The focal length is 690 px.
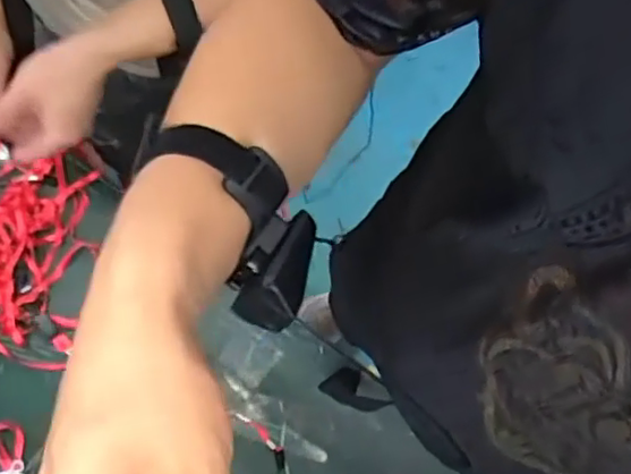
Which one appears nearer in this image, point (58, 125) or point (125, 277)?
point (125, 277)

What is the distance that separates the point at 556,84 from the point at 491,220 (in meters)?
0.102

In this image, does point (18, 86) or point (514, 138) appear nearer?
point (514, 138)

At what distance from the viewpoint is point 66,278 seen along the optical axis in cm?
78.8

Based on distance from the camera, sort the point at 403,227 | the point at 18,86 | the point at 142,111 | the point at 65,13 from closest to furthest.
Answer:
the point at 403,227 < the point at 18,86 < the point at 65,13 < the point at 142,111

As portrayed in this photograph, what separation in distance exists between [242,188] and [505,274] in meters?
0.141

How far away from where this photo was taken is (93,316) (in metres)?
0.259

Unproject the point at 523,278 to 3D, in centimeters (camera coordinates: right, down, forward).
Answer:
(10.2, 2.1, 34.0)

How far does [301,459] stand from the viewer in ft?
2.388

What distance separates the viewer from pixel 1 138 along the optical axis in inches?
24.13

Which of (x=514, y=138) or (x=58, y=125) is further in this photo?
(x=58, y=125)

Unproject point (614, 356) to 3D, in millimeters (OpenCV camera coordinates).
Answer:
(129, 52, 297)

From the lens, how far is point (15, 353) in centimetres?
75.4

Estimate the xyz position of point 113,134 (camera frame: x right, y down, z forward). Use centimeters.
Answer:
(-30.2, -15.1, 104.1)

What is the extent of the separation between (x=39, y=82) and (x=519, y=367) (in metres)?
0.454

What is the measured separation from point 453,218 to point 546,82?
0.136 meters

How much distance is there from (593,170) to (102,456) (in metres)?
0.212

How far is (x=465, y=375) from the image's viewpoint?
0.396 metres

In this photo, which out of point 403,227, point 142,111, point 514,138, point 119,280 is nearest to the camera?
point 119,280

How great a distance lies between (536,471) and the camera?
38.6 cm

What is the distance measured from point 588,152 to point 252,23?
18.7cm

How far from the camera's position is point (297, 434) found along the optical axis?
2.411 ft

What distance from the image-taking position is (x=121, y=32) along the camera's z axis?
1.898 ft
